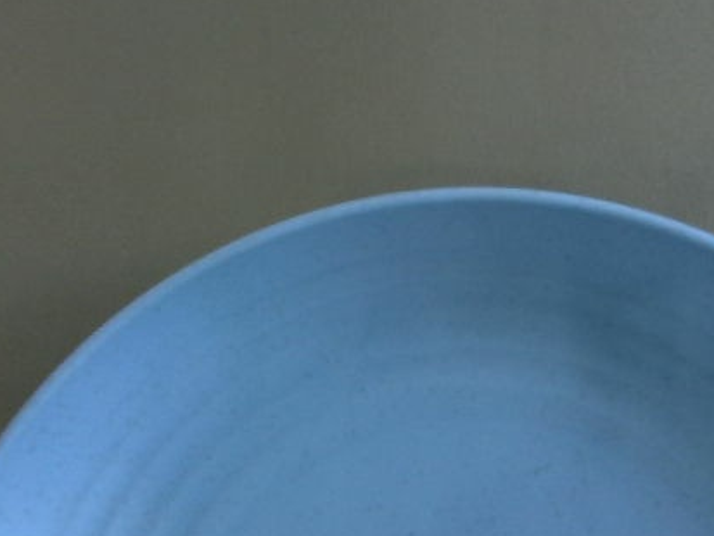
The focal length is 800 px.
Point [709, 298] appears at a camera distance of 155 millimetres.
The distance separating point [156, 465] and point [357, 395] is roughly 46 millimetres.
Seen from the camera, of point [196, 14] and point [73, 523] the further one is point [196, 14].
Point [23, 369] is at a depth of 194 millimetres.
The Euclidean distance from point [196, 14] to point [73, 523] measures 121 millimetres.
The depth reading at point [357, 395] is 179 millimetres.
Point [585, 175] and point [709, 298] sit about 42 millimetres from each other.
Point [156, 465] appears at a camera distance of 177 millimetres.
